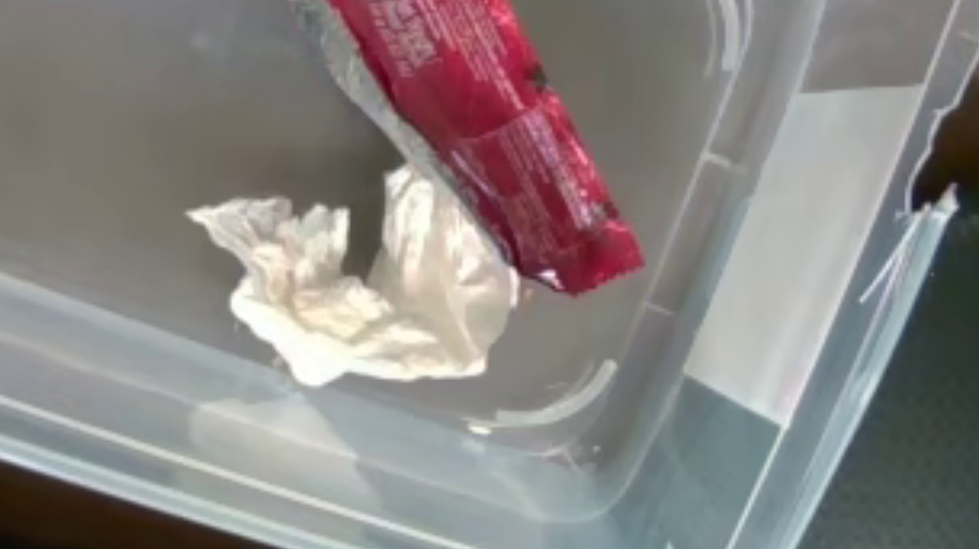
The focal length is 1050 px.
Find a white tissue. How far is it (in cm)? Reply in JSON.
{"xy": [402, 329], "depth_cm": 27.2}
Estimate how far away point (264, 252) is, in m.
0.27
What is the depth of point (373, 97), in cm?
27.0
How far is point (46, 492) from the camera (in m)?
0.30
